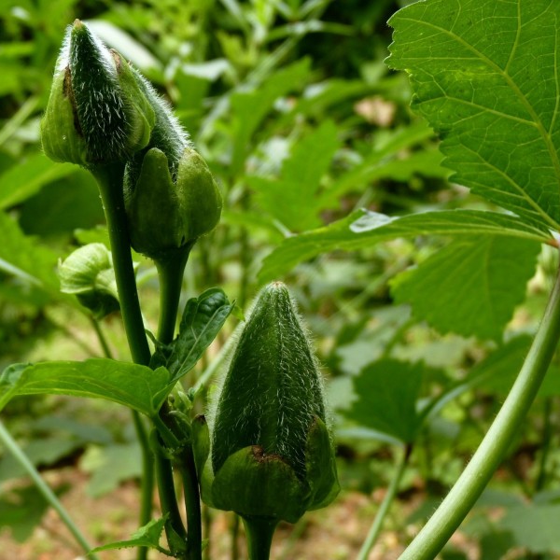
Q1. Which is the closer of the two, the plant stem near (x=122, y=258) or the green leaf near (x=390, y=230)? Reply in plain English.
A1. Should be the plant stem.

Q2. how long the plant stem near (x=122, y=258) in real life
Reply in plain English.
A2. It measures roughly 4.3cm.

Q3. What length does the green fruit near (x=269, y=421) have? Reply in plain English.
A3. Looks like 5.2cm.

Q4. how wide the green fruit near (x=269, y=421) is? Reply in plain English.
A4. About 2.8cm, judging by the image.

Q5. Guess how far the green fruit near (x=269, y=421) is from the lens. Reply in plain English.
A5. 26.2cm.

